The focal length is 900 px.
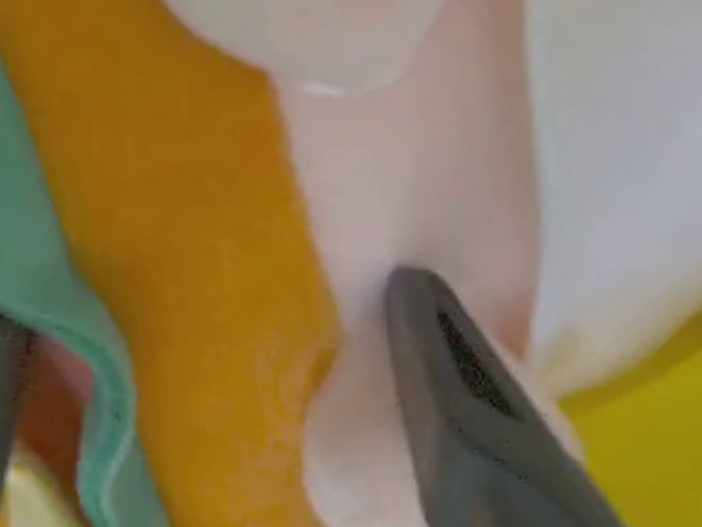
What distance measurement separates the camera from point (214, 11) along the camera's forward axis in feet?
0.297

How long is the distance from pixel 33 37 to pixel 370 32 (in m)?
0.035

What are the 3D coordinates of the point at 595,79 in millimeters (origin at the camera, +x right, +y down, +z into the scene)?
(27, -21, 105)

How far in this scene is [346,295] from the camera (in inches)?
4.19

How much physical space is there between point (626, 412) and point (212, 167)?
0.210ft

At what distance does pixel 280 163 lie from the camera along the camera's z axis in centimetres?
10.1

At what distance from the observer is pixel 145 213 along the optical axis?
0.095 m

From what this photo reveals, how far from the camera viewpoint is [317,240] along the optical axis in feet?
0.341

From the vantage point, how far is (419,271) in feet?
0.350

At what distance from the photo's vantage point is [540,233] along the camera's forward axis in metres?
0.110

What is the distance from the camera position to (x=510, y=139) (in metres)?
0.106

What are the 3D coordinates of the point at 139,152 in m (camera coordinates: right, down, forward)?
(-0.023, -0.012, 0.094)

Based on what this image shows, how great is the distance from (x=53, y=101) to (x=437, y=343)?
48 millimetres

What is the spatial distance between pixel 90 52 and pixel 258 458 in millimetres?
50

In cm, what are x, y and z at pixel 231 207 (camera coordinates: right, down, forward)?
(-1.4, -0.6, 9.9)

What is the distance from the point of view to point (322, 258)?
0.105 meters
